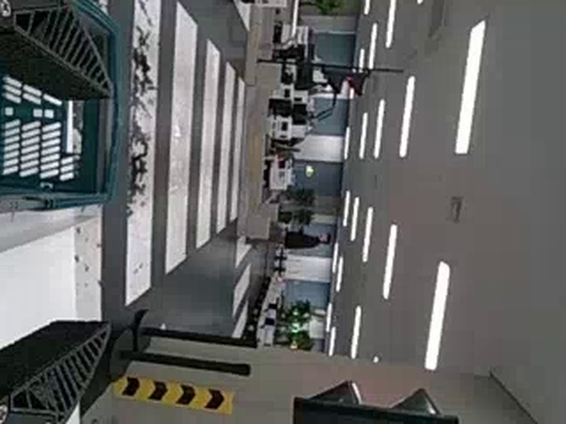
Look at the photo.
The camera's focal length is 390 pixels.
Question: When you look at this photo, can you tell me which of the two, the surface at (241, 182) or the teal-looking basket at (108, 133), is positioned farther away from the camera that took it?
Answer: The surface at (241, 182)

Question: How much more depth does the surface at (405, 264) have than the surface at (535, 230)?
Answer: 3.01 m

Question: Which has the larger depth value, the surface at (119, 400) or the surface at (259, 96)?
Answer: The surface at (259, 96)

Question: If you stretched a string from the surface at (340, 46) straight to the surface at (252, 129), how long would it be?
Answer: 9.06 m

Question: Which is the closer of the two, the surface at (252, 129) or the surface at (340, 46)?
Answer: The surface at (252, 129)

